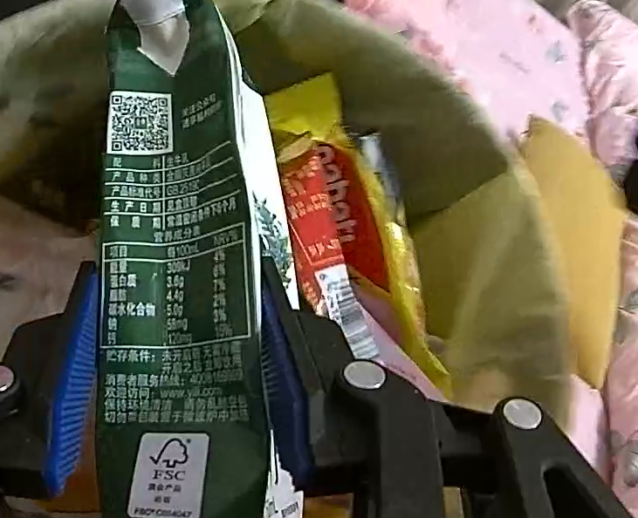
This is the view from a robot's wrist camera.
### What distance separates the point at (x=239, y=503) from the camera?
3.8 inches.

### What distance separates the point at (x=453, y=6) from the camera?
44.7 inches.

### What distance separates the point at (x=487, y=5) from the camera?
48.4 inches.

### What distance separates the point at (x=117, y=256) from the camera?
4.2 inches.

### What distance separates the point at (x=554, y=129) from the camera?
34.2 inches.

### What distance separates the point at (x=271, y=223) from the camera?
4.7 inches.

